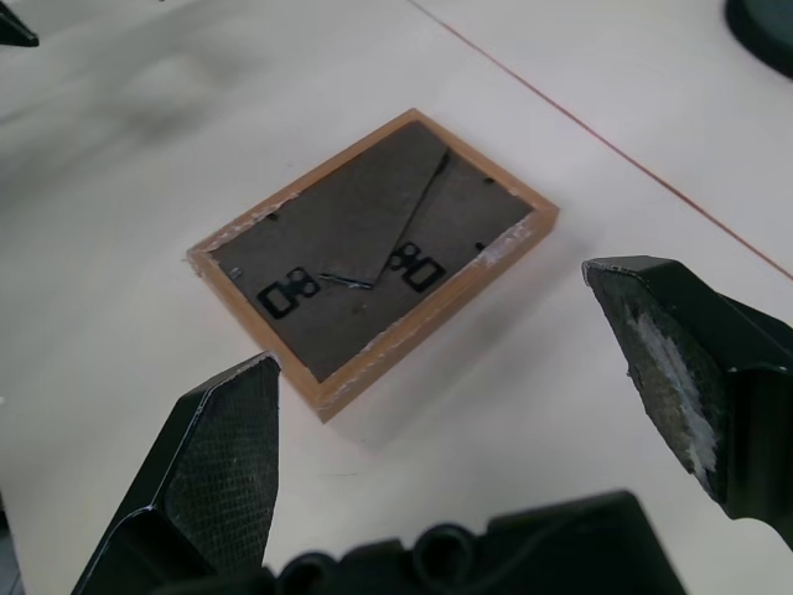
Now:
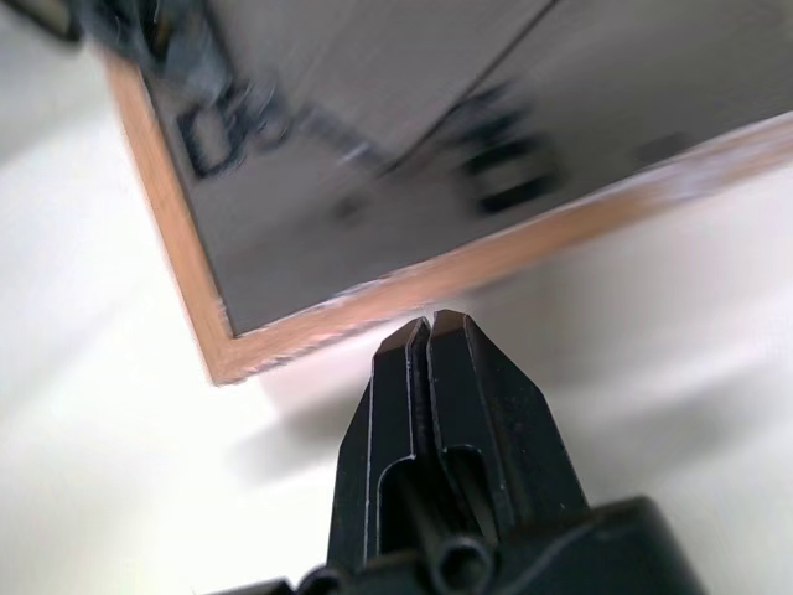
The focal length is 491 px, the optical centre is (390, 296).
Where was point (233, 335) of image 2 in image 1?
moved
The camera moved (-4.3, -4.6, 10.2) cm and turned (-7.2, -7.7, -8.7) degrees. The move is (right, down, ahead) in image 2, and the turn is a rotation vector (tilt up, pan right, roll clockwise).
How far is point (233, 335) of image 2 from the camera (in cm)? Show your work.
Match in image 1: it moved, so can't triangulate
Estimated depth ≈ 11.8 cm
